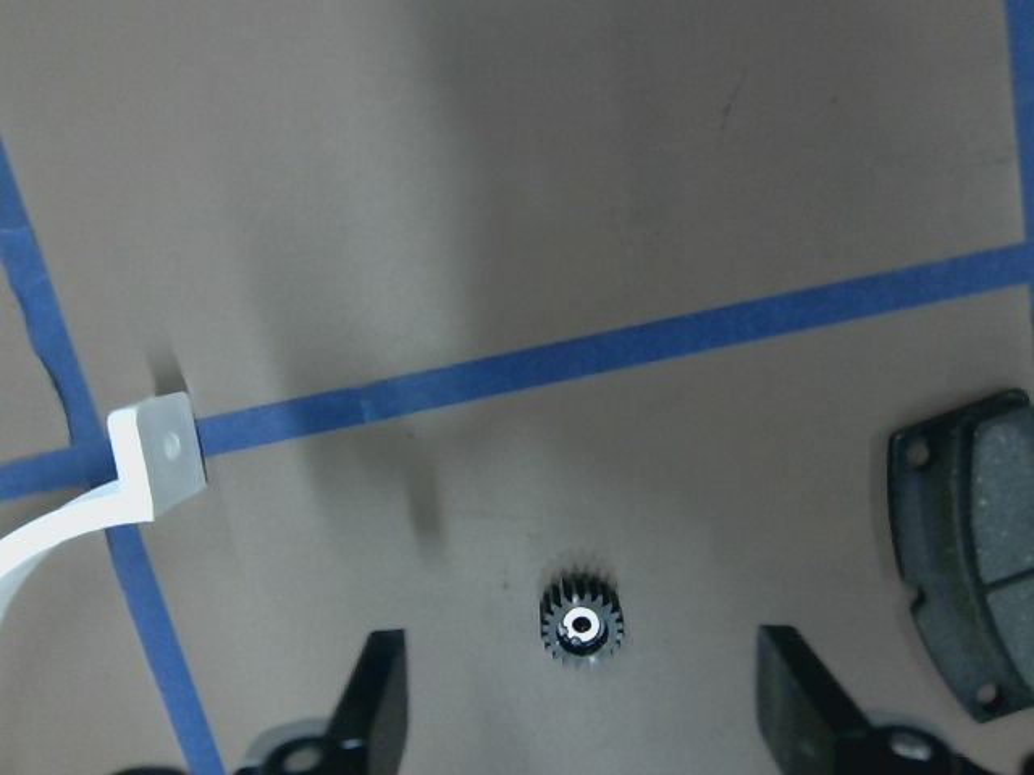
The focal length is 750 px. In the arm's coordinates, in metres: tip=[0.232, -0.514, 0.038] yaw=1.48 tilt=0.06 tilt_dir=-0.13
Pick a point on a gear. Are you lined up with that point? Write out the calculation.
Gear: at (579, 612)
Spot straight below the gripper: (570, 588)
Gap right in the picture ≈ 0.002 m
Gap up in the picture ≈ -0.006 m
Picture right, in the arm's axes = (cos(yaw), sin(yaw)) = (cos(1.48), sin(1.48)) = (0.091, 0.996)
Picture up, in the arm's axes = (-sin(yaw), cos(yaw)) = (-0.996, 0.091)
Move = gap right × picture right + gap up × picture up = 0.002 × (0.091, 0.996) + (-0.006) × (-0.996, 0.091) = (0.006, 0.001) m
New position = tip + move = (0.232, -0.514) + (0.006, 0.001) = (0.238, -0.513) m
Distance to move = √(0.006² + 0.001²) = 0.006 m
Lined up (within 0.02 m)? 0.006 < 0.02, so yes
